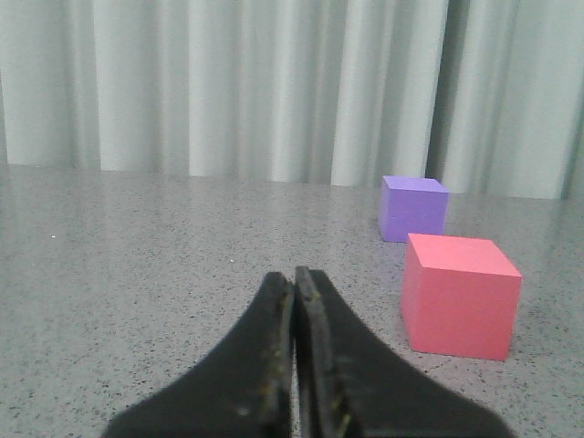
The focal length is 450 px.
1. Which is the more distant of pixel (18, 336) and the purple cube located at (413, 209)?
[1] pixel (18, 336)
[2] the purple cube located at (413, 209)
[2]
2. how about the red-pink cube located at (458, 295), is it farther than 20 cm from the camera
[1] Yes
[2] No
[1]
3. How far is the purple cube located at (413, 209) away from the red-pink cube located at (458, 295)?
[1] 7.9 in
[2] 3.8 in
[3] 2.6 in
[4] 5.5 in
[1]
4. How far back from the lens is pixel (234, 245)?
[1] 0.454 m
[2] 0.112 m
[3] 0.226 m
[1]
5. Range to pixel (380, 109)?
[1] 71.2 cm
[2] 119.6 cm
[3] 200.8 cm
[1]
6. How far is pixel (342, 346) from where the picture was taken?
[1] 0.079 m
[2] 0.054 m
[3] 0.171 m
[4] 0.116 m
[1]
